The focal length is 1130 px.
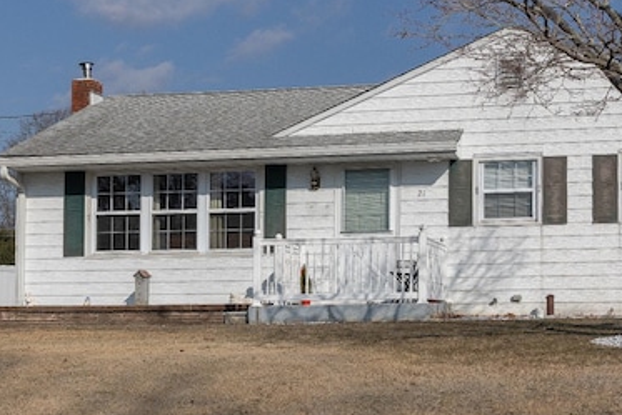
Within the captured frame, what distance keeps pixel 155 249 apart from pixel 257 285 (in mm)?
3146

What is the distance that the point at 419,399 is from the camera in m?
7.58

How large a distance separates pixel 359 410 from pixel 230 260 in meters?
10.3

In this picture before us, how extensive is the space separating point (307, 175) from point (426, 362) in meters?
7.92

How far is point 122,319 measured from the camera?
16.5 m

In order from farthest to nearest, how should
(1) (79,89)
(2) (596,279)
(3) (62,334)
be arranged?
(1) (79,89) > (2) (596,279) > (3) (62,334)

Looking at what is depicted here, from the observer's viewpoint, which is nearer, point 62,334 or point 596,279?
point 62,334

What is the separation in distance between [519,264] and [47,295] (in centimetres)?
746

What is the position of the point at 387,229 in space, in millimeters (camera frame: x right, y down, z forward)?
(1143, 323, 16869)

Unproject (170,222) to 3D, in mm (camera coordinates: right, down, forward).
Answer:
(-2203, 237, 18005)

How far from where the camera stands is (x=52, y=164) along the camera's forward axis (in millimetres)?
17942

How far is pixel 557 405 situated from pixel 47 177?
42.2 feet

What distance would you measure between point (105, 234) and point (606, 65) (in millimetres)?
10162

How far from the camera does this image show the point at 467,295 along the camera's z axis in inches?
656

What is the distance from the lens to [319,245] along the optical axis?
1592 cm

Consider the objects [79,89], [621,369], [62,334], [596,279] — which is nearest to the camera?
[621,369]

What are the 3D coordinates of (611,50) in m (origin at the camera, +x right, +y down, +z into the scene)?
(2.69, -1.41, 10.07)

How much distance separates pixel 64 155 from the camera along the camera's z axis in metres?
17.9

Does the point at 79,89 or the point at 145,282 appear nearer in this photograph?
the point at 145,282

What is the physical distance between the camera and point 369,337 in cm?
1221

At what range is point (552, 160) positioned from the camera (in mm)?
16381

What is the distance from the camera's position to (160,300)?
17771mm
